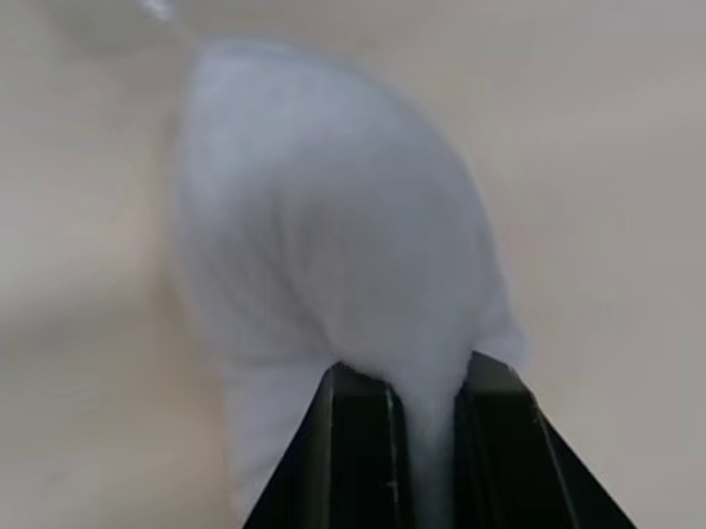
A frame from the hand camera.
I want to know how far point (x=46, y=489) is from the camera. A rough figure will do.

The camera is 113 mm from point (x=46, y=489).

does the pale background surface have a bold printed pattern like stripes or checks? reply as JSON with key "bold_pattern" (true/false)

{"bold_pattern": false}

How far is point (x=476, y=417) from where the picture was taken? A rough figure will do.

72 mm or so.

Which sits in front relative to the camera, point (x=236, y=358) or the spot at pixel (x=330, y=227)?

That's the spot at pixel (x=330, y=227).

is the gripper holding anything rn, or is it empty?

It's holding a soft whitish item pinched between its fingers.

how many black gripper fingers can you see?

Two

